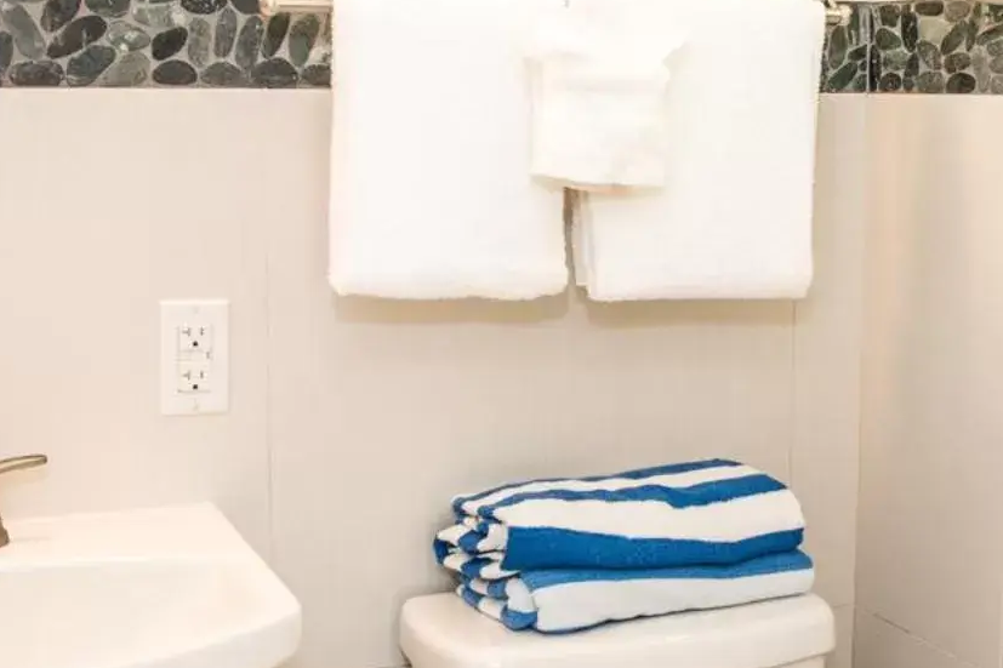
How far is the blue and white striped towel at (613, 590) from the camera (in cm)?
169.3
